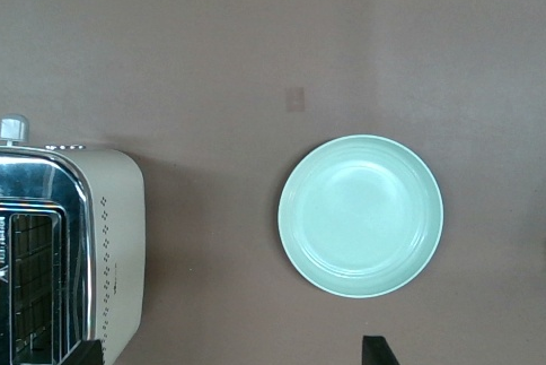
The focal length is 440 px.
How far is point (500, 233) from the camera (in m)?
0.553
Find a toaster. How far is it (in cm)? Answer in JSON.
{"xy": [64, 205], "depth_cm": 36.7}
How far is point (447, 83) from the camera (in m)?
0.538
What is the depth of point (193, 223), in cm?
55.3
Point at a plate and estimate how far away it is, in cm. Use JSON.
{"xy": [361, 202], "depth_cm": 54.2}
